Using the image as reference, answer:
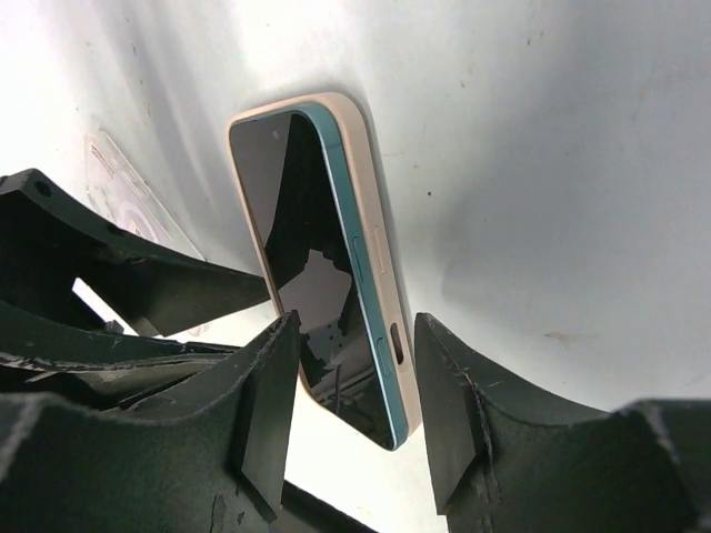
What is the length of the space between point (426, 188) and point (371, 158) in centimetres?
2.2

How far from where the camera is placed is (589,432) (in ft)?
0.137

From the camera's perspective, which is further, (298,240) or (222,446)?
(298,240)

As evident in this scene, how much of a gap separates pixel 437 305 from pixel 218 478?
111 millimetres

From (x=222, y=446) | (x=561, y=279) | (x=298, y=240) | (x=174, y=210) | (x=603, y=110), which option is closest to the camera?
(x=222, y=446)

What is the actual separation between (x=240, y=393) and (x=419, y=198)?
9.2 cm

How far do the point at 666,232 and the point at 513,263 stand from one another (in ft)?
0.134

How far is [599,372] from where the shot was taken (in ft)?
0.427

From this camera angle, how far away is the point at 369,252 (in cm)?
15.4

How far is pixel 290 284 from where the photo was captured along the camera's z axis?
0.191 metres

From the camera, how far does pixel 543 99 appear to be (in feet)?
0.358

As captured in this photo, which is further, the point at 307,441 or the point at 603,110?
the point at 307,441

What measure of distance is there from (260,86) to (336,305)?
94 millimetres

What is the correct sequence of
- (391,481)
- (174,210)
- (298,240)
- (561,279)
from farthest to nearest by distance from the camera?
1. (174,210)
2. (391,481)
3. (298,240)
4. (561,279)

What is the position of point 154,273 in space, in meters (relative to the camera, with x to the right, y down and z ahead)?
(-0.099, 0.002, 0.207)

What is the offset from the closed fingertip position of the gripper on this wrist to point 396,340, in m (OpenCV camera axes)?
(0.015, 0.011, 0.020)

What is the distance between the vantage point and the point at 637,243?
109mm

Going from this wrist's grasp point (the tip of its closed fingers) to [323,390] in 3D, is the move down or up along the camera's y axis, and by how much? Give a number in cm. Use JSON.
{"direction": "down", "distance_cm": 4.2}

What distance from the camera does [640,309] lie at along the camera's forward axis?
11.5cm

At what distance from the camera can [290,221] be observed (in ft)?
0.562

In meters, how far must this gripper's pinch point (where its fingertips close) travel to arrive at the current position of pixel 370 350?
0.025

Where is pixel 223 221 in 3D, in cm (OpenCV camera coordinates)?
(-7.5, -2.6, 23.9)

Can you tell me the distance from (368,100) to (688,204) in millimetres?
95

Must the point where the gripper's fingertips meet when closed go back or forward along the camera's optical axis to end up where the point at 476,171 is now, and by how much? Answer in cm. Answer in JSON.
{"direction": "back", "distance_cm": 2.0}

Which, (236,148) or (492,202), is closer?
(492,202)

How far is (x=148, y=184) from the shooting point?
11.18 inches

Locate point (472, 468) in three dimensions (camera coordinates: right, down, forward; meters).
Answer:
(0.019, 0.033, 0.072)
